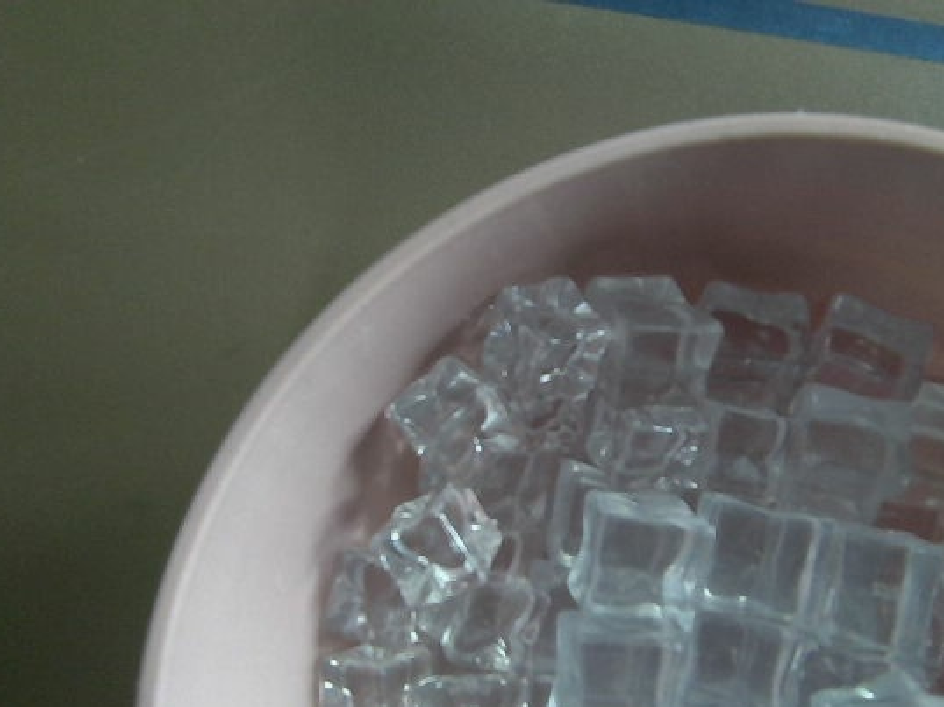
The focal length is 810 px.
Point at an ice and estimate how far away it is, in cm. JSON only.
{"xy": [869, 351], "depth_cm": 17.8}
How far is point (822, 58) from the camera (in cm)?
22.1
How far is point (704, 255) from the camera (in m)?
0.170
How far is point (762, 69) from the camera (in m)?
0.220
